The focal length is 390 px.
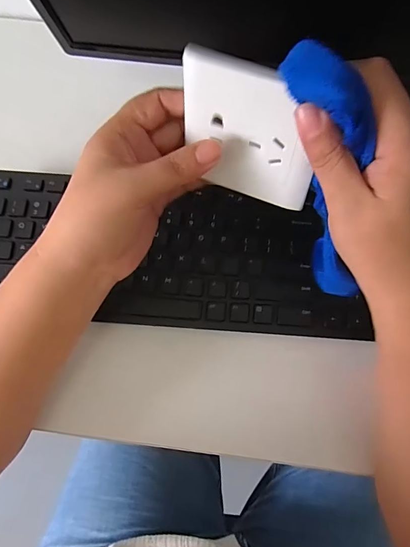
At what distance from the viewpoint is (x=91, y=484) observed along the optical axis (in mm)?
474

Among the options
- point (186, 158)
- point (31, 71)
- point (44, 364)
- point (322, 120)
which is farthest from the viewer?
point (31, 71)

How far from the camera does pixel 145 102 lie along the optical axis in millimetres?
241

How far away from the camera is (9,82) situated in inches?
19.60

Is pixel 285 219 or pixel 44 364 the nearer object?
pixel 44 364

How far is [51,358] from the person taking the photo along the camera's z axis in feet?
0.894

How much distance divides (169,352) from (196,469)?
254 millimetres

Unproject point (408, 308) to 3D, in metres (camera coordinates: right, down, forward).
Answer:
(0.109, 0.019, 0.208)

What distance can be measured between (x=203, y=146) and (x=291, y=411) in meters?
0.226

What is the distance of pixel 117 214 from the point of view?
0.224 m

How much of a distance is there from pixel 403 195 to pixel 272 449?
232mm

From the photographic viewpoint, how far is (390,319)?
0.220 meters

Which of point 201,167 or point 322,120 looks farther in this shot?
point 201,167

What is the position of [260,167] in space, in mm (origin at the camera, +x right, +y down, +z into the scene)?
(35, -66, 241)

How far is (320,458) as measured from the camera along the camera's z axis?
1.027ft

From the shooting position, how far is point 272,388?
335 millimetres

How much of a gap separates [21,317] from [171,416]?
0.490 ft

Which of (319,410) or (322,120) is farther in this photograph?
(319,410)

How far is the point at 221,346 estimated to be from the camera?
1.119 feet

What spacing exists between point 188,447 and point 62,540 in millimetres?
267

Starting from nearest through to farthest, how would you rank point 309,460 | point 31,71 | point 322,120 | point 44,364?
point 322,120 → point 44,364 → point 309,460 → point 31,71

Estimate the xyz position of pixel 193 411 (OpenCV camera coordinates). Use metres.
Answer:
(-0.009, 0.114, 0.332)

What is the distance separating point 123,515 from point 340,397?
30.3 cm
